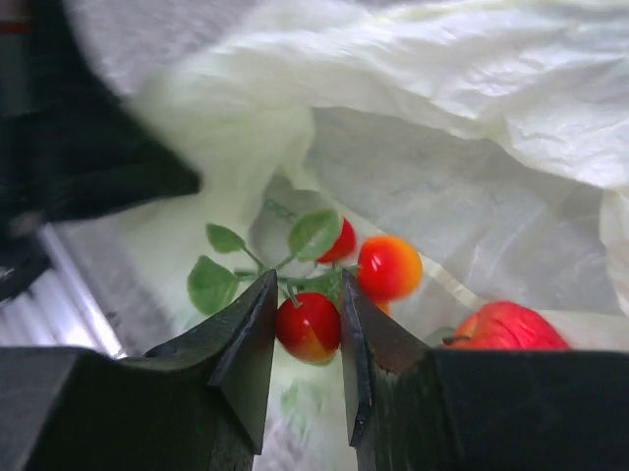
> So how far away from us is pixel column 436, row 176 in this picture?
About 27.3 centimeters.
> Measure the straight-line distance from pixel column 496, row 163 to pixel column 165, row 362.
About 25.8 centimeters.
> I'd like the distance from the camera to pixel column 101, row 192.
About 19.0 centimeters.
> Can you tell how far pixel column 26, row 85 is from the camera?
About 14.4 centimeters.
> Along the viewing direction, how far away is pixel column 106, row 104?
About 17.0 centimeters.
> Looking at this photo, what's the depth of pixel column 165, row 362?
About 6.3 centimeters.
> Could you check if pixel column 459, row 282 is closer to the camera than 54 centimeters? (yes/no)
Yes.
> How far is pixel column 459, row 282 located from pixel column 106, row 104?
About 22.5 centimeters.
